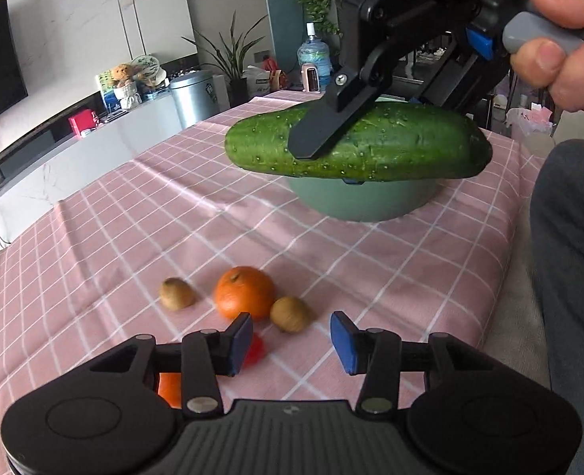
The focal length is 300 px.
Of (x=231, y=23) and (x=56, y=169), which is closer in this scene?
(x=56, y=169)

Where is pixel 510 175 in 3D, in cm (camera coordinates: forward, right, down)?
(32.0, 29.8, -8.7)

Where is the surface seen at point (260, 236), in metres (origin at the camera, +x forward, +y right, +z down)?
(0.282, -0.030, -0.001)

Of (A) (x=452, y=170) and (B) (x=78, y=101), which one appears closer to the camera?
(A) (x=452, y=170)

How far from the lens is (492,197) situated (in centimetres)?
28.8

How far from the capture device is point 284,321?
19.0 centimetres

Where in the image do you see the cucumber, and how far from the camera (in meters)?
[389,147], 0.109 meters

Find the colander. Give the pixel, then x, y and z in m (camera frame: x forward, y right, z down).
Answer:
(364, 201), at (0.241, 0.060, -0.030)

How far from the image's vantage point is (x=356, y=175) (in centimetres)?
12.4

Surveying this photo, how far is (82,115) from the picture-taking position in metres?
1.27

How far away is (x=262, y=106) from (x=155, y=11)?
63.47 inches

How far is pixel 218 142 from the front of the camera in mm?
486

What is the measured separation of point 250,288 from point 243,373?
0.06m

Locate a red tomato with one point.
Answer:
(255, 352)

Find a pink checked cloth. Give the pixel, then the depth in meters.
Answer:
(110, 241), 0.311 meters

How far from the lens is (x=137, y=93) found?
1463 mm

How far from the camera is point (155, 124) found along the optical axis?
1527mm

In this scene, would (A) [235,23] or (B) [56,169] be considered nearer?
(B) [56,169]

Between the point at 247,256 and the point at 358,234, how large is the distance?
103 mm

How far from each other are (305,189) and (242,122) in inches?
4.32

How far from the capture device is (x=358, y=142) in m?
0.11
